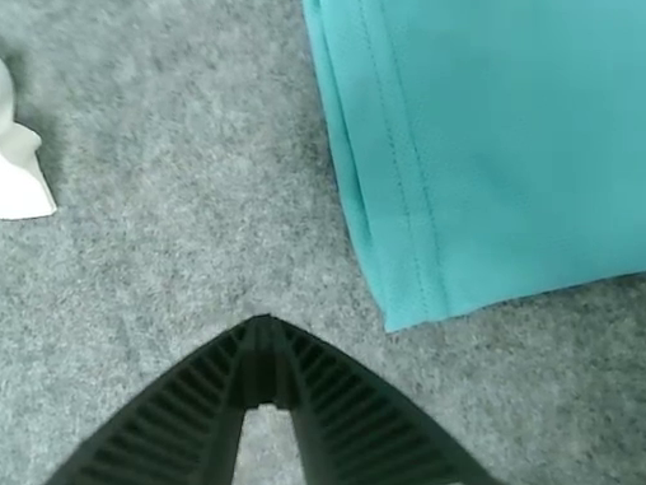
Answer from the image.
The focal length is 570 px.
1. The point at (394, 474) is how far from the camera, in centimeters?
8.5 cm
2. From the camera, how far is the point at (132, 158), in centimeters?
18.7 cm
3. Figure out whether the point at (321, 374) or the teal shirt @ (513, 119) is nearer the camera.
The point at (321, 374)
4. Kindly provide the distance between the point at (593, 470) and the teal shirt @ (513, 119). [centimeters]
11.3 cm
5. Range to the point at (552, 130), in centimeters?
17.2 cm
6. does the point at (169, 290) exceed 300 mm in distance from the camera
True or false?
False
